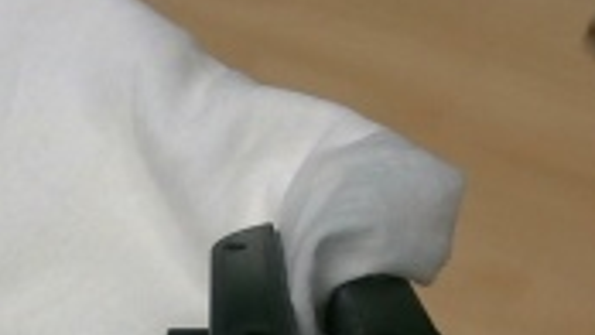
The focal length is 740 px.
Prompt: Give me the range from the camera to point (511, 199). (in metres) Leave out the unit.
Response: 0.273

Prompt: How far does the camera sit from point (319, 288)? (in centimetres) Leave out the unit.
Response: 9.6

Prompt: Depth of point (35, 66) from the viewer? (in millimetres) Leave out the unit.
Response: 133

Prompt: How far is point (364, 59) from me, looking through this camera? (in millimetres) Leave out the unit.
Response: 355

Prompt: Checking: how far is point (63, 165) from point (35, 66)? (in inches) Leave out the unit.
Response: 0.8

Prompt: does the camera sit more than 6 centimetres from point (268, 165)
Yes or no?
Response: Yes.

